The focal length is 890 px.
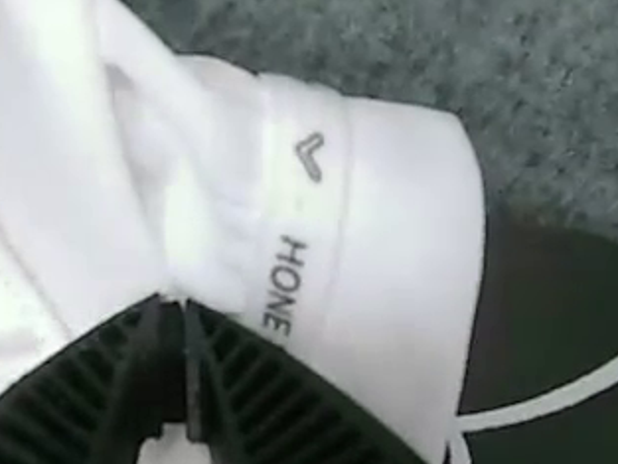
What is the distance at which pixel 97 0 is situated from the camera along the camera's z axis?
0.382 ft

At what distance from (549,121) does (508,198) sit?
0.53 inches

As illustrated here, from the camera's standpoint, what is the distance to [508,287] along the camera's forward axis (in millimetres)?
132

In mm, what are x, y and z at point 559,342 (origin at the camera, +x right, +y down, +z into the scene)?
(36, 16, 134)

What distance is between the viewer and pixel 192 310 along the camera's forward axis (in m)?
0.123

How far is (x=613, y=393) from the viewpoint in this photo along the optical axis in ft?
0.443

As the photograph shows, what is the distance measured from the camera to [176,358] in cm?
12.3

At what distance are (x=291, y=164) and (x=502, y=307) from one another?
0.122 feet

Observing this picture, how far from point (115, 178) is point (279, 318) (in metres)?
0.030

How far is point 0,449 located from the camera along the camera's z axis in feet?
0.316

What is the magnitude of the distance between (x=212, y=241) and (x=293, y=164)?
0.016 meters

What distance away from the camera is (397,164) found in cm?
12.6

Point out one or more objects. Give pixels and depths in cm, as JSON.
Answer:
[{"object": "collar", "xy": [395, 237], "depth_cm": 12.7}]

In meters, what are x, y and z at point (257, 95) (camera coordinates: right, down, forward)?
(-0.007, -0.019, 0.123)

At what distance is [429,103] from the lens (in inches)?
5.38
